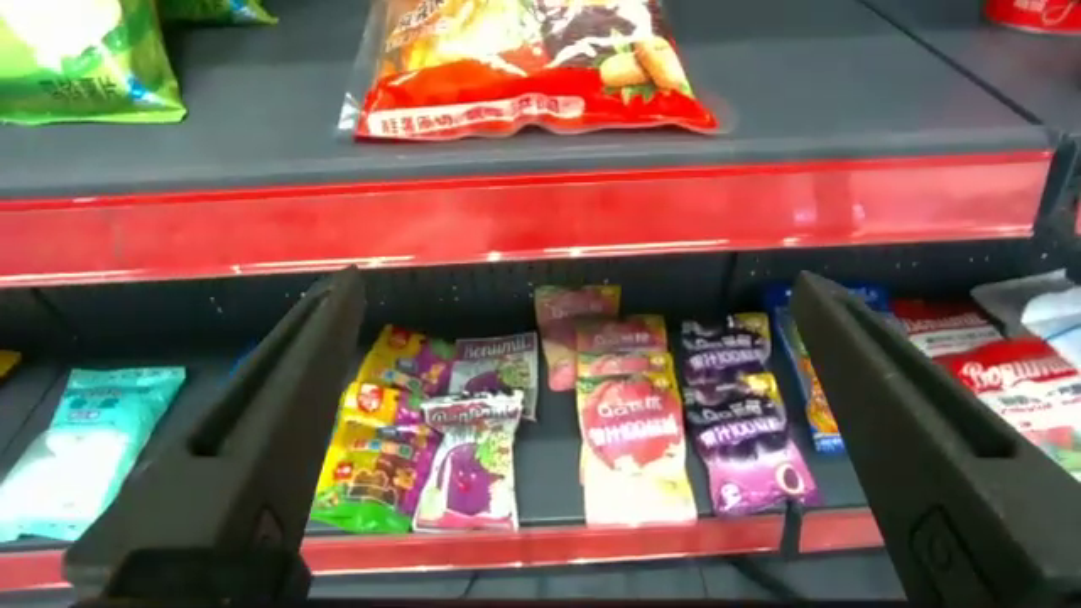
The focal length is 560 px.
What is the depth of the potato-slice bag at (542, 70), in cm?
27.7
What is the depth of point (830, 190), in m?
0.260
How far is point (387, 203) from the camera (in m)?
0.258
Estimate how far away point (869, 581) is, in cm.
88.5
